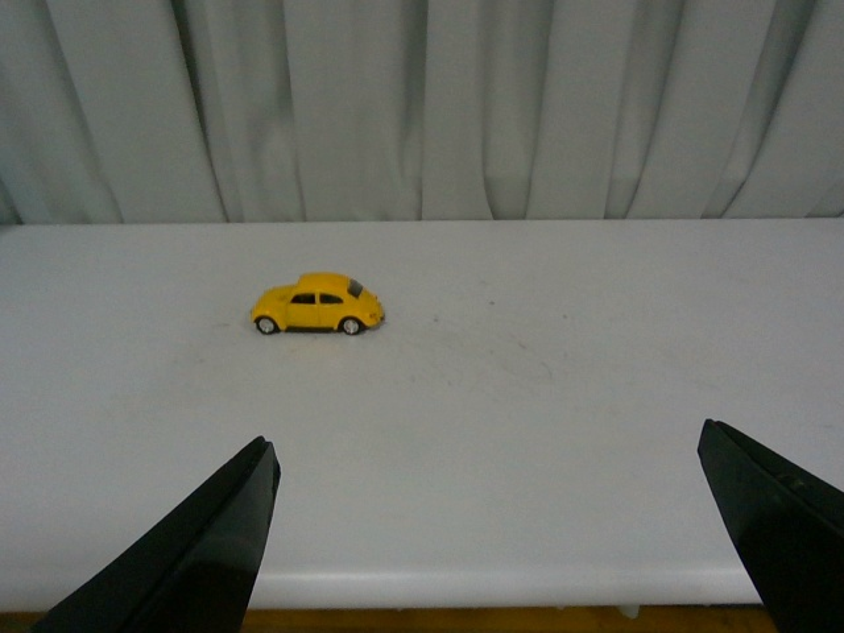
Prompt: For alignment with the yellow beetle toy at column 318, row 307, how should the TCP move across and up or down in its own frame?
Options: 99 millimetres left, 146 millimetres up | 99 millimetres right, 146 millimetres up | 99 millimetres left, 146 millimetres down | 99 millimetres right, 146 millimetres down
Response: 99 millimetres left, 146 millimetres down

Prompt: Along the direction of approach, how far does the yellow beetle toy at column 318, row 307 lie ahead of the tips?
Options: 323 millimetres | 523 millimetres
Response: 323 millimetres

